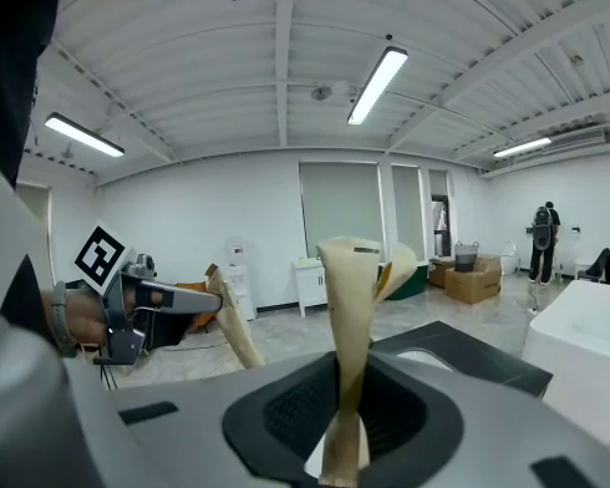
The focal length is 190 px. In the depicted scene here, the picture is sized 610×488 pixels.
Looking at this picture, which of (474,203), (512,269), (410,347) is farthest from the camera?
(474,203)

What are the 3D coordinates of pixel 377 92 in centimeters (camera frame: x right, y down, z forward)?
(63.6, -153.5, 151.5)

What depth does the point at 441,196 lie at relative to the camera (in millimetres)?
3451

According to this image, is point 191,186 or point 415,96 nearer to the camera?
point 415,96

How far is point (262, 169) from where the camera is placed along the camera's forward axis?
10.361ft

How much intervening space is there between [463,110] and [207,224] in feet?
14.022

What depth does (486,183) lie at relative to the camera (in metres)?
3.324

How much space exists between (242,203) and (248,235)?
54.2 cm

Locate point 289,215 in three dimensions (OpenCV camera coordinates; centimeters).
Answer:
(-26.5, -46.9, 318.6)

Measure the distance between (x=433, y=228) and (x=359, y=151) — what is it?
2245 millimetres

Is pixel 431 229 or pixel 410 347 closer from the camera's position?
pixel 410 347

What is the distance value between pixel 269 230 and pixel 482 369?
3.102 m

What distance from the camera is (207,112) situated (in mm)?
2140

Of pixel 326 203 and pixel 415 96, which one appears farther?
pixel 326 203

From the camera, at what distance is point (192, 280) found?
304.0cm

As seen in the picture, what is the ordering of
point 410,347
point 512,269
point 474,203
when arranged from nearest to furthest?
point 410,347, point 512,269, point 474,203

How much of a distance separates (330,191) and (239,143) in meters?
1.720

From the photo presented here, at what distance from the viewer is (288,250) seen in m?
3.171

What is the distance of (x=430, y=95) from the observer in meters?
1.731

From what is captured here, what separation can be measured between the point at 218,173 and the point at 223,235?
104.9cm

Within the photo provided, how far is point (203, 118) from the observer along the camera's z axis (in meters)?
2.253

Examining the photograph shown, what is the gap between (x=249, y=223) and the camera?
3132 millimetres

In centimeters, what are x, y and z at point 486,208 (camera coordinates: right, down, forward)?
(443.7, -102.8, 331.8)
